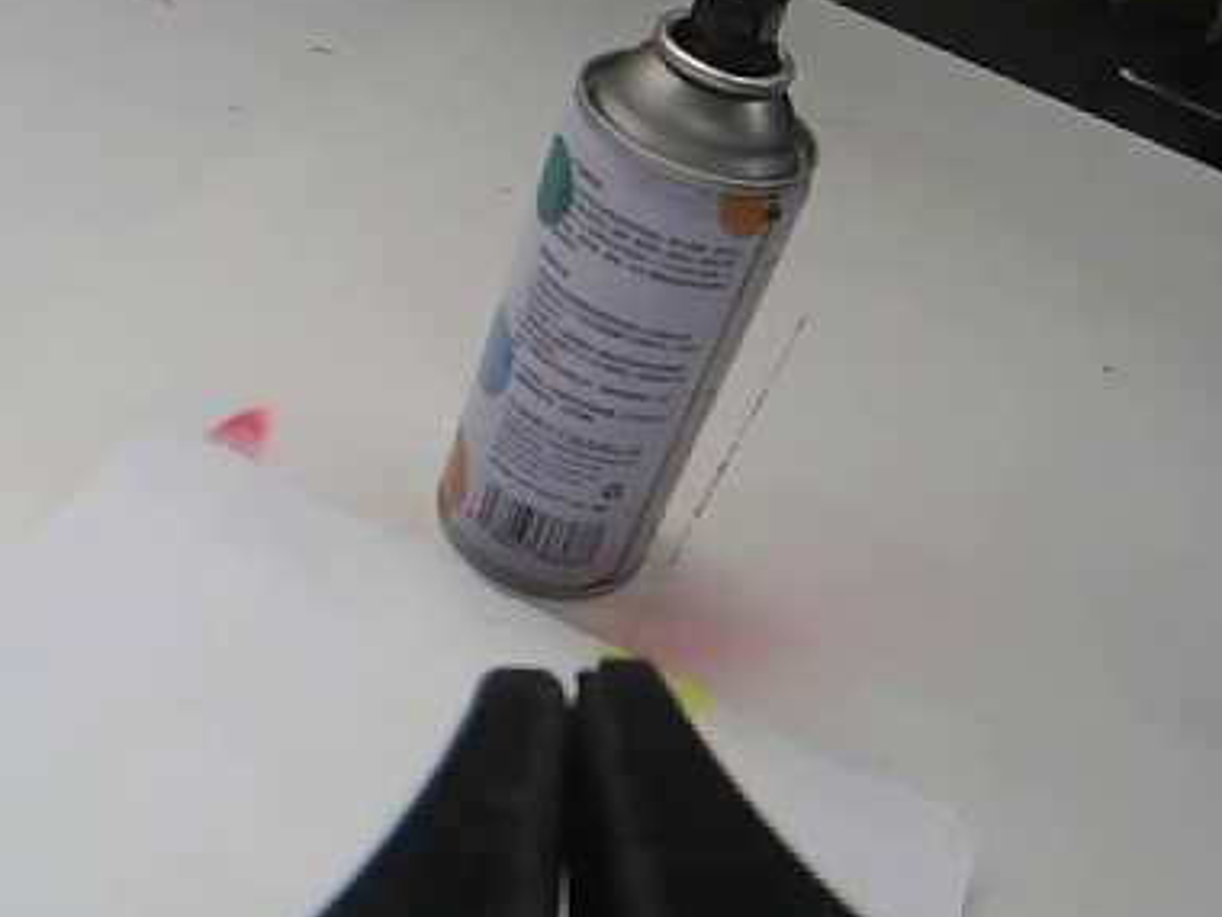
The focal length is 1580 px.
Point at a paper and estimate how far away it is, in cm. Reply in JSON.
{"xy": [101, 805], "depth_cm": 33.6}
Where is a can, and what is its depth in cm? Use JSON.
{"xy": [680, 156], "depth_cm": 35.0}
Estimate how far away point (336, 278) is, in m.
0.517
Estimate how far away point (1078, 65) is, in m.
2.966
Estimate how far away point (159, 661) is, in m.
0.370
